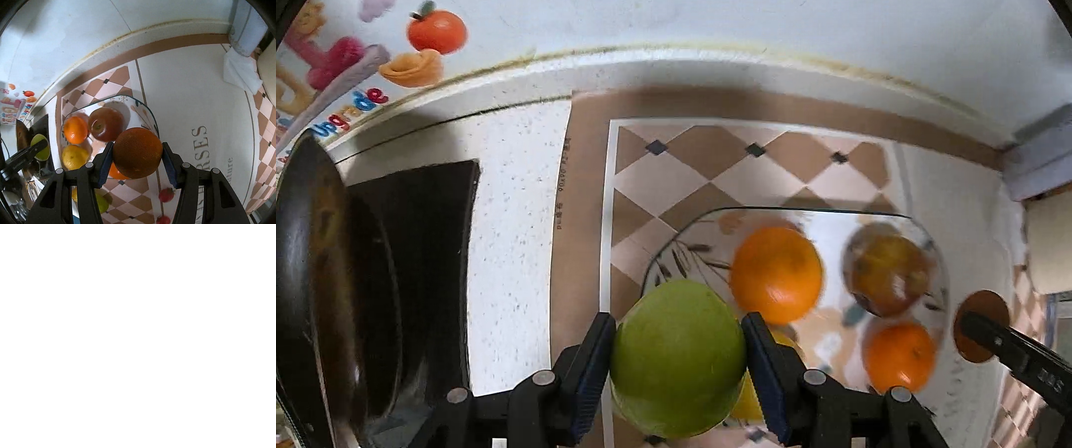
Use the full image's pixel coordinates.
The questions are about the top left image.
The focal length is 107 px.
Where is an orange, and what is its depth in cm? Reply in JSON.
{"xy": [137, 153], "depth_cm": 8.8}
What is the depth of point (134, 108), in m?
0.19
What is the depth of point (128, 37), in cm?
18.7
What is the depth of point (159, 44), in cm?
20.5
